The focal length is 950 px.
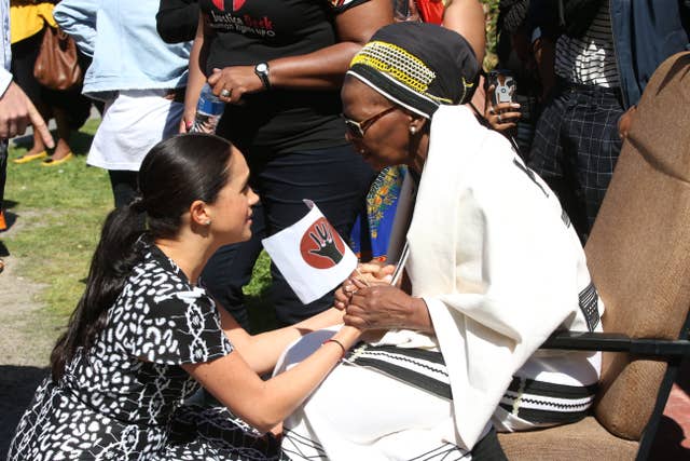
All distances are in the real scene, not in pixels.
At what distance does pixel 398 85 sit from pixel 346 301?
60 cm

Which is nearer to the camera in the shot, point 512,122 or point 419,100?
point 419,100

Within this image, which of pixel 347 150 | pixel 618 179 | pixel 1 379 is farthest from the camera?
pixel 1 379

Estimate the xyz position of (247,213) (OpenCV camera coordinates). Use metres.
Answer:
(-0.26, -0.05, 2.55)

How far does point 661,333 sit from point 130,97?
2747 mm

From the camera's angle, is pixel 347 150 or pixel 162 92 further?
pixel 162 92

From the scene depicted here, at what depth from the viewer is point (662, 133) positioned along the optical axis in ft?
8.48

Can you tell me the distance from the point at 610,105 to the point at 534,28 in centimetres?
76

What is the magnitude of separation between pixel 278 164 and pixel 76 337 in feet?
3.96

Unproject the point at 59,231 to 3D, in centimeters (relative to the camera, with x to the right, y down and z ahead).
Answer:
(-205, 1, 680)

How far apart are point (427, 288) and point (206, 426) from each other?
71 cm

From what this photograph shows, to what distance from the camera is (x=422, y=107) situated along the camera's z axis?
247 cm

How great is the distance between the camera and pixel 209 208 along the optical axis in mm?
2465

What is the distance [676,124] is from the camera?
99.0 inches

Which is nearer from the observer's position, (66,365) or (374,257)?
(66,365)

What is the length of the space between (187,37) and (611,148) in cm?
182

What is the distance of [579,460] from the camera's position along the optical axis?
8.02 feet

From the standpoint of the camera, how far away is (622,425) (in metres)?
2.45

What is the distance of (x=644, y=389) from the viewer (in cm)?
242

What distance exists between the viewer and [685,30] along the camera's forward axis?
326cm

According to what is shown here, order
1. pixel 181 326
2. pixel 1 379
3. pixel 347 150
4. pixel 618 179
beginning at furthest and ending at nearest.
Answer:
pixel 1 379 > pixel 347 150 > pixel 618 179 > pixel 181 326

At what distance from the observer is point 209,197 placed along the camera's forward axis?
245 cm

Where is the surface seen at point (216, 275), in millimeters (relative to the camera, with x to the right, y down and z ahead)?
(-485, 171, 3564)
